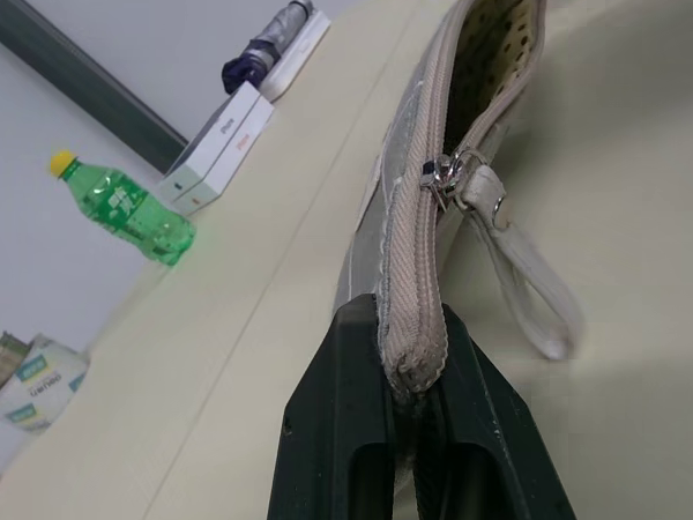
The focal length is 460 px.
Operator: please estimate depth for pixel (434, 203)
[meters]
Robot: Close to 0.084 meters.
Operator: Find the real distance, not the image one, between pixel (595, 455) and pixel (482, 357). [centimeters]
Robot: approx 5.7 centimeters
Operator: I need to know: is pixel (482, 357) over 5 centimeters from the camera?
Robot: Yes
